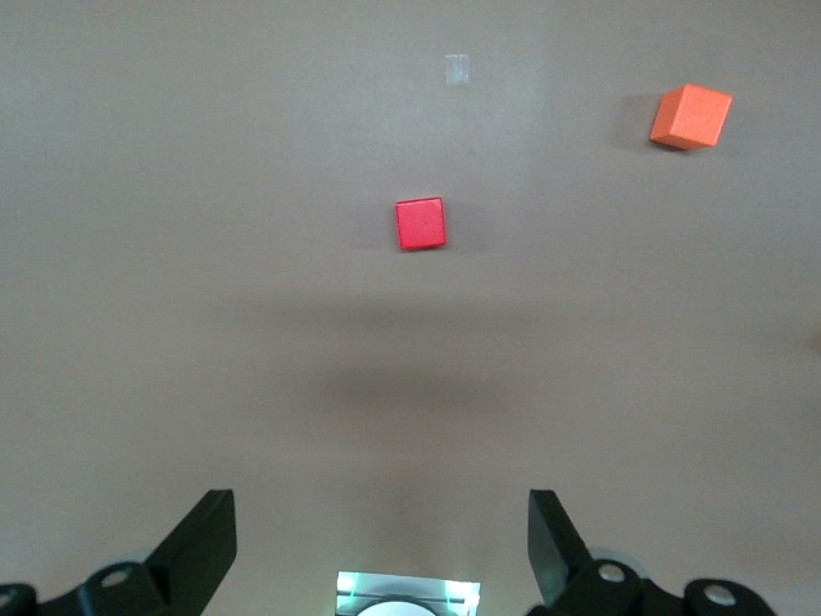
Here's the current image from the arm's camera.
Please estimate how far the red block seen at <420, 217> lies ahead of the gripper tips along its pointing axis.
37.3cm
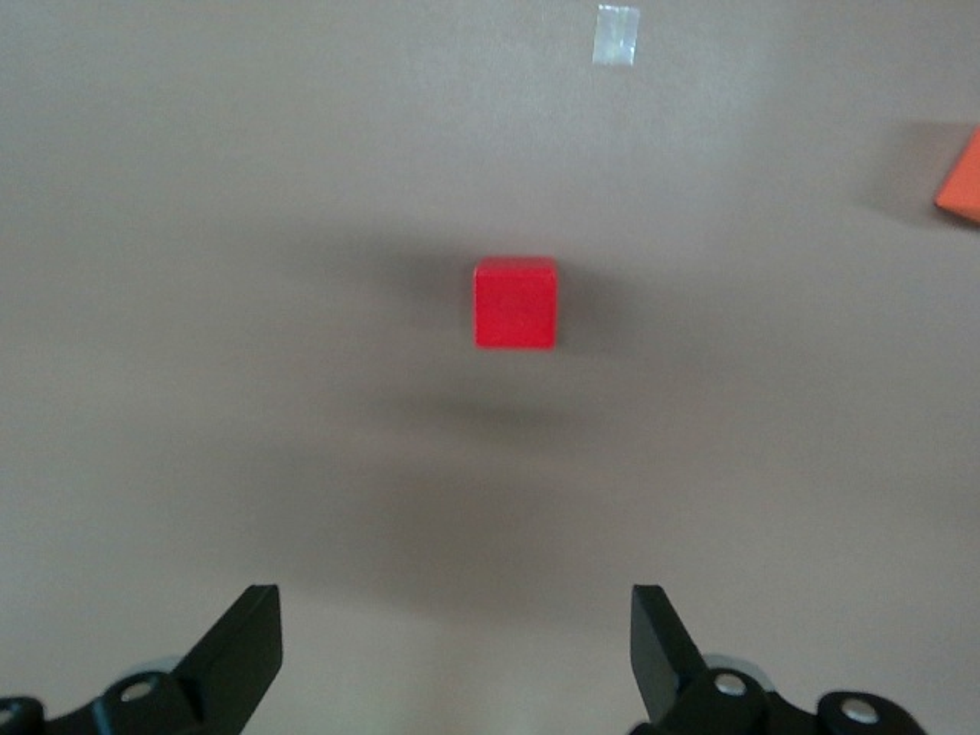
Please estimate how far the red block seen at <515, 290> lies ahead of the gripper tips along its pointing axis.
19.6cm
